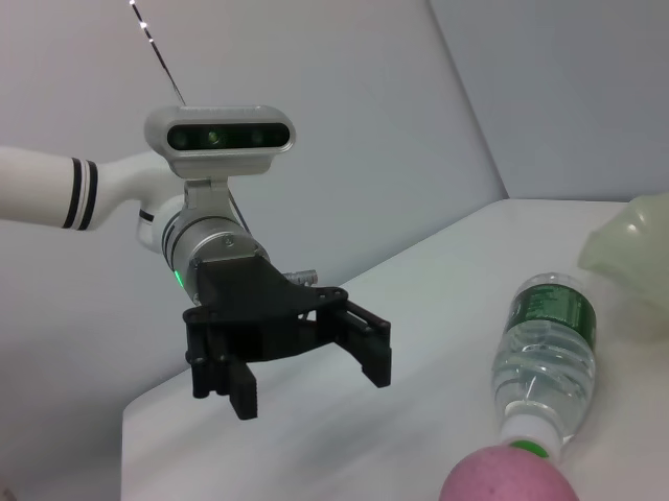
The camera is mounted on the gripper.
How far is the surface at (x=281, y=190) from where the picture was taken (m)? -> Around 0.840 m.
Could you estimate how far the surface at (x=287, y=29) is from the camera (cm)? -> Approximately 80.3 cm.
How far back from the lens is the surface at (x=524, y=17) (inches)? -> About 28.0 in.
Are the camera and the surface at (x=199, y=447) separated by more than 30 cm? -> Yes.
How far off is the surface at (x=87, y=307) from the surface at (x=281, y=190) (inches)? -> It's about 11.0 in.
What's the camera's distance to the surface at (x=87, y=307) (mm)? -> 766 mm or so.
